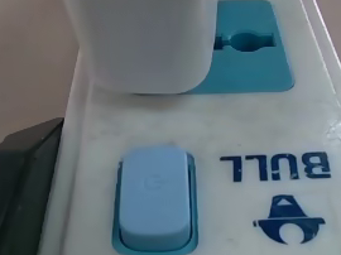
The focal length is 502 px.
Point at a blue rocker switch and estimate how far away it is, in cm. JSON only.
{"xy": [154, 198], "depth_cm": 7.7}
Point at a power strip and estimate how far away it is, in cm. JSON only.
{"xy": [226, 211], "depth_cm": 7.8}
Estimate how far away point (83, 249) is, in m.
0.074
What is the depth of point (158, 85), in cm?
9.2
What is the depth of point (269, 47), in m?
0.106
